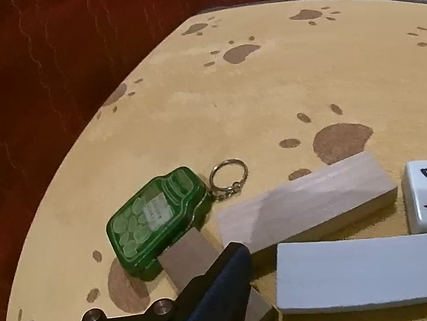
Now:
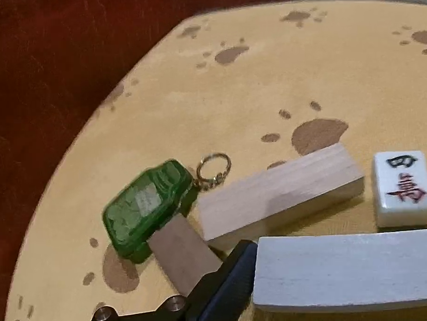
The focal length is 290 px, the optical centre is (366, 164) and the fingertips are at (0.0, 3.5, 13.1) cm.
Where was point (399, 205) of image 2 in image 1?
out of view
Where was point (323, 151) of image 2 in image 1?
[351, 160]
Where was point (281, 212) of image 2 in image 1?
[313, 227]
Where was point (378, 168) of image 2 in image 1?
[412, 178]
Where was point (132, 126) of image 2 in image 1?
[136, 129]
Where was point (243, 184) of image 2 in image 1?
[266, 196]
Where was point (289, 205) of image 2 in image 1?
[321, 219]
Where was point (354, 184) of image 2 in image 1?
[387, 195]
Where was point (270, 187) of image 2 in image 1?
[297, 199]
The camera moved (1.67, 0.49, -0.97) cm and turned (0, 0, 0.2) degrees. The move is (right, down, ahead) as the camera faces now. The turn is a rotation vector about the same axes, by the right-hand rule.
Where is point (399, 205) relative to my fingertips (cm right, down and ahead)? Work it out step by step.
Match in image 1: out of view, so can't triangulate
Depth ≈ 13.7 cm
Right of the camera = (x − centre x) × depth ÷ focal length = (399 − 366) × 13.7 ÷ 290 = 1.6 cm
Down from the camera = (y − centre y) × depth ÷ focal length = (205 − 164) × 13.7 ÷ 290 = 1.9 cm
From the fingertips = (right, down, depth) − fingertips = (1.6, 1.9, 13.7) − (0.0, 3.5, 13.1) = (1.6, -1.6, 0.6) cm
If I closed now, would that point be between the fingertips? maybe
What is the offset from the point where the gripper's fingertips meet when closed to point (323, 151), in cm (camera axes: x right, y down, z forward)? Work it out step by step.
Match in image 1: (351, 160)
Lens distortion: small
With the camera's turn undone = (351, 160) rotated by (0, 0, -0.2) degrees = (351, 160)
Shift in x = 351 − 323 = 28 px
Pixels from centre = 351 − 366 = -15 px
Depth = (focal length × move right − pixels from centre × move ahead) ÷ shift = (290 × 1.67 − (-15) × (-0.97)) ÷ 28 = (484.3 − 14.55) ÷ 28 = 469.75 ÷ 28 = 16.8 cm
Right of the camera = (x − centre x) × depth ÷ focal length = (323 − 366) × 16.8 ÷ 290 = -2.5 cm
Down from the camera = (y − centre y) × depth ÷ focal length = (151 − 164) × 16.8 ÷ 290 = -0.8 cm
From the fingertips = (right, down, depth) − fingertips = (-2.5, -0.8, 16.8) − (0.0, 3.5, 13.1) = (-2.5, -4.3, 3.7) cm
If I closed now, would that point be between the fingertips? no
